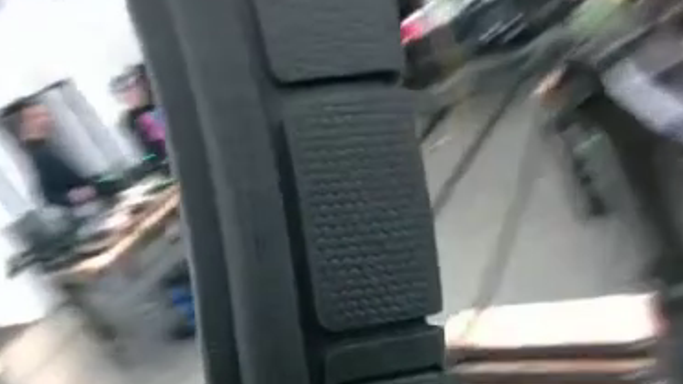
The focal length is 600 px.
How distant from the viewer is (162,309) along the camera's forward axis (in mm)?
3754

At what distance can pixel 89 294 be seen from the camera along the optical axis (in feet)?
12.070

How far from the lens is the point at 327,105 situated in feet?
0.215

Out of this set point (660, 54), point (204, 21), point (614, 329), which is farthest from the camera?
point (614, 329)

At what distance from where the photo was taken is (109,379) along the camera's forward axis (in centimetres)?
392.7

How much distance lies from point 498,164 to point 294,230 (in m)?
4.061

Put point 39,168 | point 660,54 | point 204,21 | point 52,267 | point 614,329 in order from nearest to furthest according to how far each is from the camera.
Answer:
1. point 204,21
2. point 660,54
3. point 614,329
4. point 52,267
5. point 39,168

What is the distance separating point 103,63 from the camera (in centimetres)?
462.0

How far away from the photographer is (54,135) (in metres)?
4.153

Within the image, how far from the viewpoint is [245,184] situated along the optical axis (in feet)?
0.206

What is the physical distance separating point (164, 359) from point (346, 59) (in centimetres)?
408.7

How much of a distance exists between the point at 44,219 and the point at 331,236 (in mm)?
4363

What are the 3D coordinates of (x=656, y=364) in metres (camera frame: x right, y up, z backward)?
(0.403, -0.225, -0.808)

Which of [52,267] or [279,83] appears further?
[52,267]

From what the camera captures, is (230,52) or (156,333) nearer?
(230,52)

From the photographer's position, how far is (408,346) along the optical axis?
0.066 meters

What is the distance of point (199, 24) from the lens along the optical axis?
0.206 feet

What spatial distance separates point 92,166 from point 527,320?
3951 millimetres

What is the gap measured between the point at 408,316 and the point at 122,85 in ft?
16.494

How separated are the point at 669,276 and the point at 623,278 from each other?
1858mm

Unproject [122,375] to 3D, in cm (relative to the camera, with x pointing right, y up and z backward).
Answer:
(-153.2, -127.8, -388.9)

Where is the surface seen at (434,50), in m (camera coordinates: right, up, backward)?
(0.689, 1.083, -4.880)
